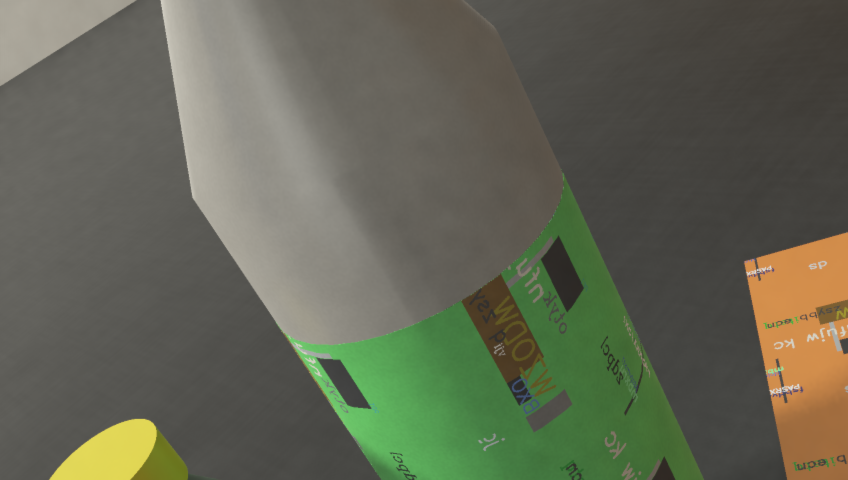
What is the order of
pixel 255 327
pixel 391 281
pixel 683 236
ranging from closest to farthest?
pixel 391 281 → pixel 683 236 → pixel 255 327

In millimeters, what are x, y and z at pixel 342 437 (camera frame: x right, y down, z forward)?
(-38, 91, 444)

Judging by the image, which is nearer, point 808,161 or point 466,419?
point 466,419

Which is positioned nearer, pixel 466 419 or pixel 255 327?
pixel 466 419

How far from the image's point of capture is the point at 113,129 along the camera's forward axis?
4.107 ft

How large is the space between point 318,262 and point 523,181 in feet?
0.148

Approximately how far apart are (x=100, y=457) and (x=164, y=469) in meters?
0.017

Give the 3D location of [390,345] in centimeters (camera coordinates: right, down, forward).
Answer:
(-0.7, 2.2, 19.8)

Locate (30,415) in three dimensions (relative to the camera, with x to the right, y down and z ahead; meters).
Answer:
(-0.256, 0.114, 0.625)

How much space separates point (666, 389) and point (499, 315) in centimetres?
19.5

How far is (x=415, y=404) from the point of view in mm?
206

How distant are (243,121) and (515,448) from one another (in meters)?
0.092

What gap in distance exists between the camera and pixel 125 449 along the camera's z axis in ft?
0.710

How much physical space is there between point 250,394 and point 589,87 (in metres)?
0.307

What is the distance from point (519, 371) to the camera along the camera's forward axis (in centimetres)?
20.4

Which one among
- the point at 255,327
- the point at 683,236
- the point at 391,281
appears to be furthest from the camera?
the point at 255,327

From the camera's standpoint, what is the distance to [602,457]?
0.220 m

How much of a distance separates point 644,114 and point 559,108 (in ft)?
0.259

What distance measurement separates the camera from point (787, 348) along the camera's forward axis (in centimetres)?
33.7

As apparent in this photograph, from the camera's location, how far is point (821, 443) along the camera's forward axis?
297 millimetres

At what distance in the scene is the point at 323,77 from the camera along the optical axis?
0.584 feet

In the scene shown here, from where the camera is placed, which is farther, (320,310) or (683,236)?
(683,236)

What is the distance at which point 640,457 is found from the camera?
0.228 metres
